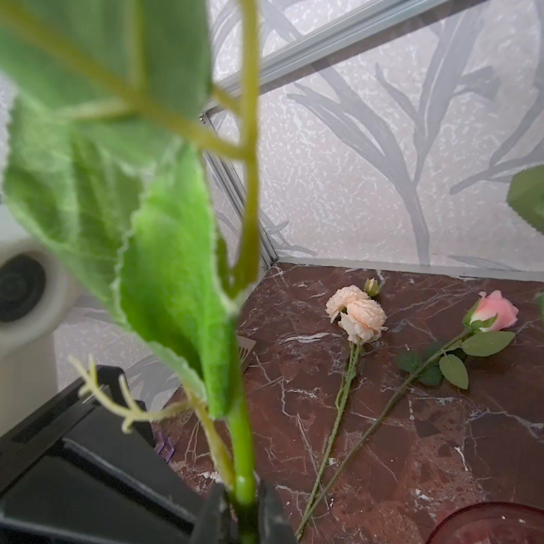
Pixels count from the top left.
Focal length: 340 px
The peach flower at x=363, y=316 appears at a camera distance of 21.8 in.
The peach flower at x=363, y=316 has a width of 2.6 in.
